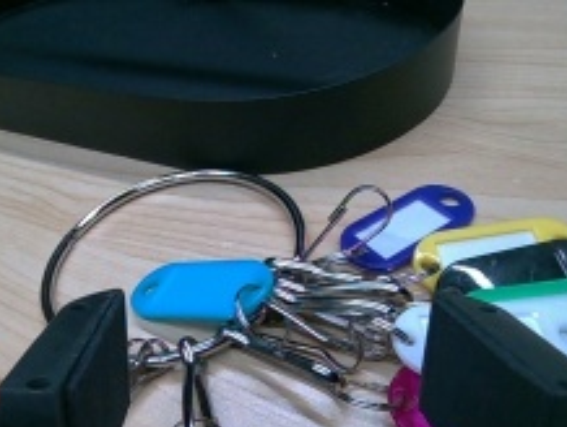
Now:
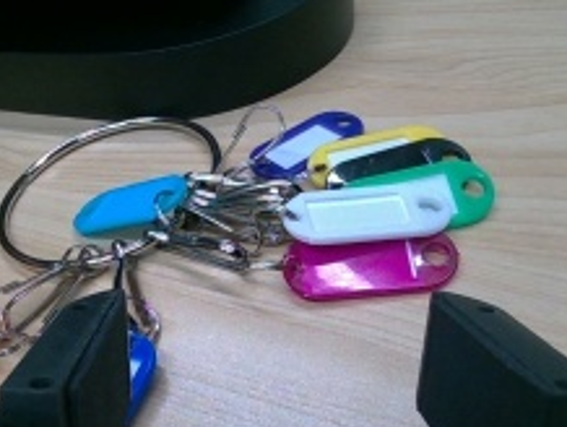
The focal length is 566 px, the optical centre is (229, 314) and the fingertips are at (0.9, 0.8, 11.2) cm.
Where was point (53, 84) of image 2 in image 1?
[112, 122]
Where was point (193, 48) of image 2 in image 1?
[279, 100]
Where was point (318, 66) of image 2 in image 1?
[414, 123]
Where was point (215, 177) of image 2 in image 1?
[303, 266]
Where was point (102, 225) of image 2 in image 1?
[167, 310]
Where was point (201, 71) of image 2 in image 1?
[285, 125]
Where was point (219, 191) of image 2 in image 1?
[308, 283]
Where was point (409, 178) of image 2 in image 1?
[544, 293]
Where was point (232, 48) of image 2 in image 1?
[324, 102]
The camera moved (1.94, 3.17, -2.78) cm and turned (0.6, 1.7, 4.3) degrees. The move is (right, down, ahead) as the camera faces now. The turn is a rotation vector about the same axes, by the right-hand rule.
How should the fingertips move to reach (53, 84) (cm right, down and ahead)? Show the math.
Same point in image 1: (112, 122)
Lens distortion: small
Without the rotation = (112, 122) rotated by (-0.6, -1.7, -4.3) degrees = (81, 137)
Shift in y = 137 − 84 = 53 px
Pixels from centre = 137 − 314 = -177 px
Depth = (focal length × move down − pixels from centre × move ahead) / shift = (566 × 3.17 − (-177) × (-2.78)) / 53 = (1794.22 − 492.06) / 53 = 1302.16 / 53 = 24.6 cm
Right of the camera = (x − centre x) × depth / focal length = (53 − 229) × 24.6 / 566 = -7.6 cm
Down from the camera = (y − centre y) × depth / focal length = (84 − 314) × 24.6 / 566 = -10.0 cm
From the fingertips = (right, down, depth) − fingertips = (-7.6, -10.0, 24.6) − (0.9, 0.8, 11.2) = (-8.5, -10.8, 13.4) cm
Would closing now pinch that exact spot? no
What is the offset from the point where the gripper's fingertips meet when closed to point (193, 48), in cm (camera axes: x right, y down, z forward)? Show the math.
Same point in image 1: (279, 100)
Lens distortion: small
Without the rotation = (279, 100) rotated by (-0.6, -1.7, -4.3) degrees = (246, 105)
Shift in y = 105 − 48 = 57 px
Pixels from centre = 105 − 314 = -209 px
Depth = (focal length × move down − pixels from centre × move ahead) / shift = (566 × 3.17 − (-209) × (-2.78)) / 57 = (1794.22 − 581.02) / 57 = 1213.2 / 57 = 21.3 cm
Right of the camera = (x − centre x) × depth / focal length = (193 − 229) × 21.3 / 566 = -1.4 cm
Down from the camera = (y − centre y) × depth / focal length = (48 − 314) × 21.3 / 566 = -10.0 cm
From the fingertips = (right, down, depth) − fingertips = (-1.4, -10.0, 21.3) − (0.9, 0.8, 11.2) = (-2.3, -10.8, 10.1) cm
Would closing now pinch that exact spot? no
